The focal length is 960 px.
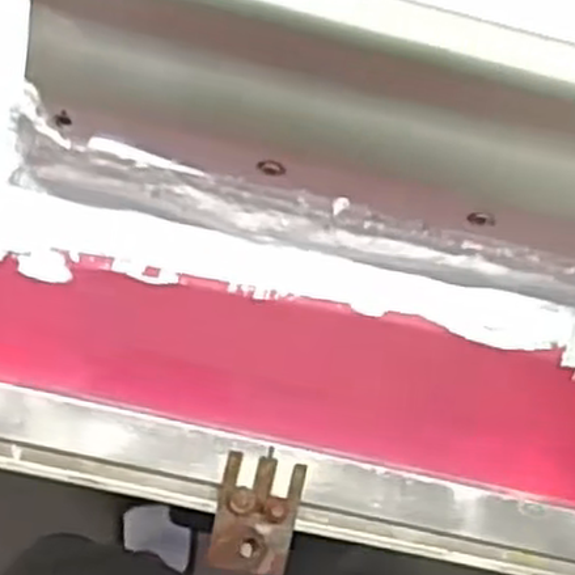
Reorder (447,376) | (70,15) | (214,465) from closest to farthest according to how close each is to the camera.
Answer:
(70,15) → (214,465) → (447,376)

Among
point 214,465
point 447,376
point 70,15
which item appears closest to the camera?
point 70,15

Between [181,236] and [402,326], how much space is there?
0.120 m

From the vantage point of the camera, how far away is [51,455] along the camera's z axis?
438mm

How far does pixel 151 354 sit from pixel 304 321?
78 mm

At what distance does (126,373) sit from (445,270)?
16.6 cm

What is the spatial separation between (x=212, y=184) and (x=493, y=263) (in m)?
0.141

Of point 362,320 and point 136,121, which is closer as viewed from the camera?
point 136,121

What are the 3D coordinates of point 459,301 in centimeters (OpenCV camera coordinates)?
(8.8, 0.8, 49.5)

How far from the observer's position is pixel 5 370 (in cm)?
46.4

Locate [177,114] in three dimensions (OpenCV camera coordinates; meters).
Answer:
(-0.047, -0.073, 0.417)

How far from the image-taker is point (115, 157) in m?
0.429

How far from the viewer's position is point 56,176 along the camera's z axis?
44.7 centimetres

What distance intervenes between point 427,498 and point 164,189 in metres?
0.194

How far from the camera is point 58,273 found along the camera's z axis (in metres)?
0.465

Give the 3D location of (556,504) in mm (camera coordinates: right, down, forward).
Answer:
(134, 108, 472)

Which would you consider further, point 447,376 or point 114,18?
point 447,376

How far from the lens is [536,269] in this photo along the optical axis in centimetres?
47.2

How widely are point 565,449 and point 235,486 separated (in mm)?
179

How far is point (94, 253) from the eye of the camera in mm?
466

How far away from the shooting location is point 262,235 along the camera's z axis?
18.57 inches

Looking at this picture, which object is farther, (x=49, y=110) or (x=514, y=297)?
(x=514, y=297)

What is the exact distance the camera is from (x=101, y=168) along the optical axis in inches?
17.10
